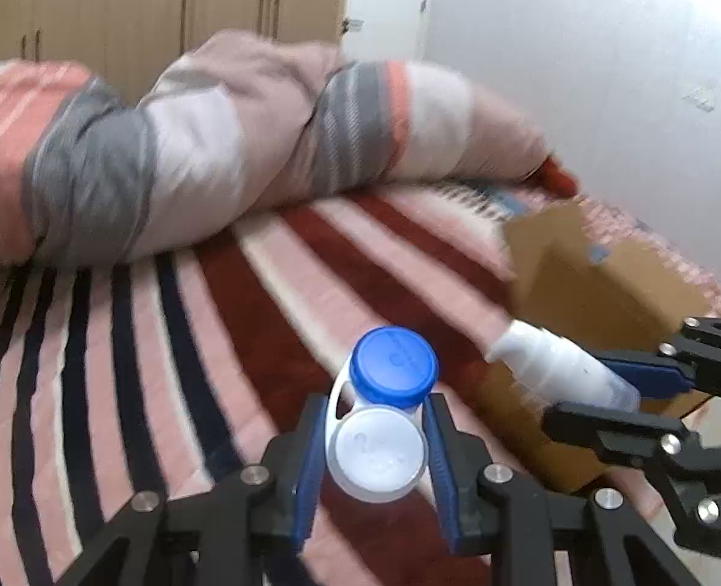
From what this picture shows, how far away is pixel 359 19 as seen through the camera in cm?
223.4

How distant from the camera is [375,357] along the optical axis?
0.410 feet

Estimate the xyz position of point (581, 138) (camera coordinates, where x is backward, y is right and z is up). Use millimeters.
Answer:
(-1779, 1281, 919)

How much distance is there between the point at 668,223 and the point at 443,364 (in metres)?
1.934

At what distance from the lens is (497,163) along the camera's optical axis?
2.484 feet

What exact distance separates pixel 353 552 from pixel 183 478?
147mm

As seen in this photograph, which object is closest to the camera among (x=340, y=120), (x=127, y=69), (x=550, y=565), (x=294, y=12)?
(x=550, y=565)

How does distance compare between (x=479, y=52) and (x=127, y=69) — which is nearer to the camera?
(x=127, y=69)

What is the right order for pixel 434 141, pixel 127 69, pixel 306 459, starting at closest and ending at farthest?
1. pixel 306 459
2. pixel 434 141
3. pixel 127 69

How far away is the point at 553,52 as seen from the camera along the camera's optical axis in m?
1.703

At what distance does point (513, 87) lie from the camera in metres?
2.060

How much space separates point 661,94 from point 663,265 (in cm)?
181.9

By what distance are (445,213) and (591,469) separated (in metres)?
0.518

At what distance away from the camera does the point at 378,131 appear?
2.052 ft

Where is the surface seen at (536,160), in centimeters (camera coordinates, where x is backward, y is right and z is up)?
(-76.8, 40.8, 31.4)

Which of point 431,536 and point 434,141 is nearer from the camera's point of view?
point 431,536

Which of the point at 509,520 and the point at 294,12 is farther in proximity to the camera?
the point at 294,12

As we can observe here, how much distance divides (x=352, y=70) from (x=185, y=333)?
1.974 ft

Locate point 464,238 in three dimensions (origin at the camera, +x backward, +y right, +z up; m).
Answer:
(-0.589, 0.168, 0.090)

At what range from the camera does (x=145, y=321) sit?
40.4 centimetres

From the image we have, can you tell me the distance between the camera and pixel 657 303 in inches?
11.24

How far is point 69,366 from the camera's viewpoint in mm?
327

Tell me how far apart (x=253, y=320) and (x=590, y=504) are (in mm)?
389
